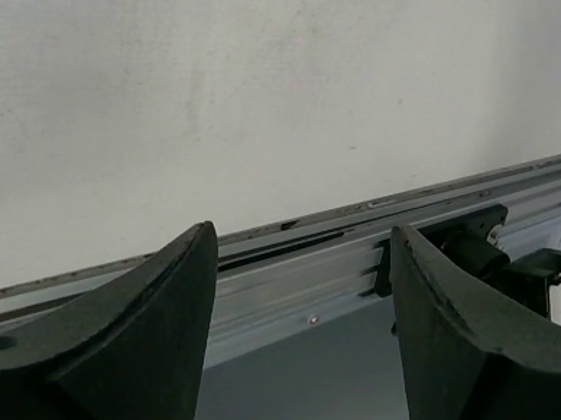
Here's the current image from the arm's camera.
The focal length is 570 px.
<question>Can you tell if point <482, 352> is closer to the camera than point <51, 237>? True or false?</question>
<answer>true</answer>
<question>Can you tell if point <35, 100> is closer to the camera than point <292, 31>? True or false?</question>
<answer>true</answer>
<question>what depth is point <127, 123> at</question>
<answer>34.1 cm</answer>
